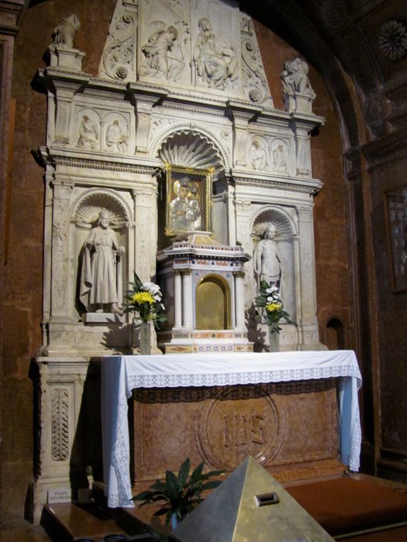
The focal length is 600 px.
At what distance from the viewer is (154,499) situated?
12.5 ft

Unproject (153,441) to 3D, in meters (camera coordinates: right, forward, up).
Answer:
(-0.49, 5.79, -1.65)

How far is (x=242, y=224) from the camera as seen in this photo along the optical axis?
781 centimetres

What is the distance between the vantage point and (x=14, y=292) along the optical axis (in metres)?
6.59

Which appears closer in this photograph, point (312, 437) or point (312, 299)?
point (312, 437)

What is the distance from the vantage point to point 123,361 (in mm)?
5543

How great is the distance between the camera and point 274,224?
27.4 ft

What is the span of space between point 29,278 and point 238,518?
5.19 m

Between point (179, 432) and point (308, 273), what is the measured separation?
322 centimetres

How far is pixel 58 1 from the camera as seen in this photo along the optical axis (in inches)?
287

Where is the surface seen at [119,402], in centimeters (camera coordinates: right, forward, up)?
(-77, 545, -120)

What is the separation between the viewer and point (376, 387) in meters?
7.96

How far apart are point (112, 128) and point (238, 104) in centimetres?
170

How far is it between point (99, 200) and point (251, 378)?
2907 mm

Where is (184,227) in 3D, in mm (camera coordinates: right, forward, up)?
(-237, 7570, 546)

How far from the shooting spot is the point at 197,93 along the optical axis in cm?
780

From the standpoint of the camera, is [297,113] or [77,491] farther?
[297,113]

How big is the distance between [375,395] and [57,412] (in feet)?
13.6

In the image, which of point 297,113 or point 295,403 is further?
point 297,113

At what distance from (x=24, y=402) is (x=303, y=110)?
5.34 m

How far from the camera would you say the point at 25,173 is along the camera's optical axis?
268 inches
